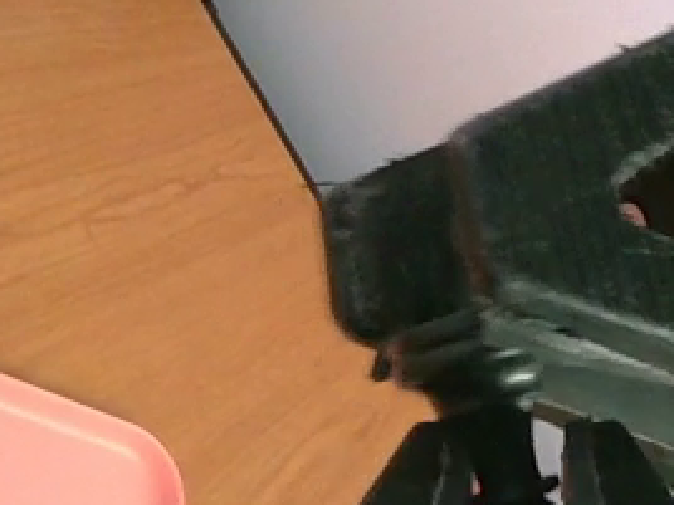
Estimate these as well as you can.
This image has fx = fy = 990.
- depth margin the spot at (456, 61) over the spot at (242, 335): 12.9 centimeters.
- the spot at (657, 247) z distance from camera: 8.3 centimeters.
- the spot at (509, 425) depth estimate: 9.1 centimeters.
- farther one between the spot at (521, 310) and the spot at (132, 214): The spot at (132, 214).
